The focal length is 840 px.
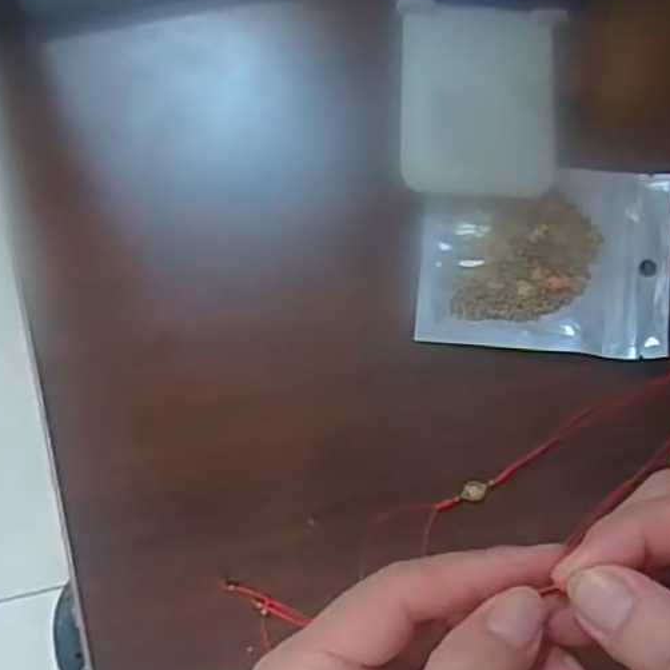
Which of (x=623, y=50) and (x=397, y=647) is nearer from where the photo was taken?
(x=397, y=647)

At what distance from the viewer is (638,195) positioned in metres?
0.366

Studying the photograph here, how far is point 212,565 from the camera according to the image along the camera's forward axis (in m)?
0.344

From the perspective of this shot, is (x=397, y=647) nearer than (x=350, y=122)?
Yes

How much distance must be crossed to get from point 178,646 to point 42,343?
0.446 feet

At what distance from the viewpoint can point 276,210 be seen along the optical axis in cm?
38.5

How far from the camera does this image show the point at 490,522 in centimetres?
33.6

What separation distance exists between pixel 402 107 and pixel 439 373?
0.382 ft

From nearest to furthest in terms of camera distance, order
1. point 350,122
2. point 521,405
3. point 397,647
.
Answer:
point 397,647
point 521,405
point 350,122

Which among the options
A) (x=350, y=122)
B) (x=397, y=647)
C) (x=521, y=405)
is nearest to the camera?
(x=397, y=647)

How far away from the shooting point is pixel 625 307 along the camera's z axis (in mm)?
354

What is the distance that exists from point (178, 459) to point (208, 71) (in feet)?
0.560

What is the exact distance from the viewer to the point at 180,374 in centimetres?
36.7

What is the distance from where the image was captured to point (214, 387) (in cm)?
36.6

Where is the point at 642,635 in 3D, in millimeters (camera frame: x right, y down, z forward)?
(73, 72, 185)

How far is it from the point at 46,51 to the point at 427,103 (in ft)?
0.523

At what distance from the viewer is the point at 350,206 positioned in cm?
38.2

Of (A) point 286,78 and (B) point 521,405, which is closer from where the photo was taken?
(B) point 521,405

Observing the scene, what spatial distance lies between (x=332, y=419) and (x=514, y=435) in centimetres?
7.6

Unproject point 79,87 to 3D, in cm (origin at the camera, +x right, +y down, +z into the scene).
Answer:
(-10.1, -9.8, 40.6)

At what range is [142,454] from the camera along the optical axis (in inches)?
14.06

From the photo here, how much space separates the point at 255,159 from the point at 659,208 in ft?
0.575

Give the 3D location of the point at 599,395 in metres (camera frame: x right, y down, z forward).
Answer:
(0.111, 0.025, 0.343)
